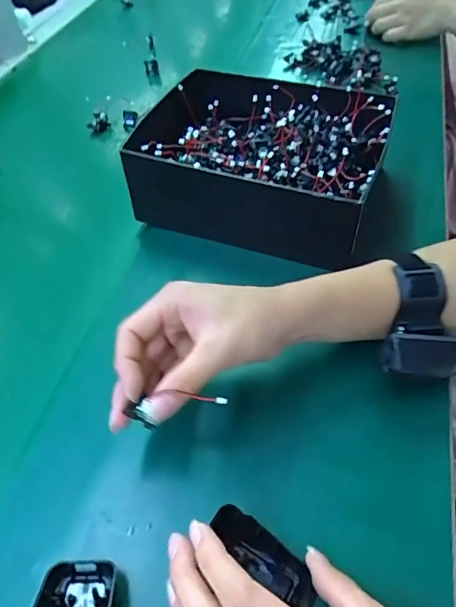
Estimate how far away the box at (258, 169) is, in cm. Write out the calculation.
Opposite edges: (135, 127), (371, 185)
Physical size ≈ 25.5 cm
Size in the image = sqrt((371 - 135)^2 + (185 - 127)^2) = 243 px
Focal length ≈ 470 px
Depth = focal length * physical size / size in the image = 470 * 25.5 / 243 = 49.3 cm
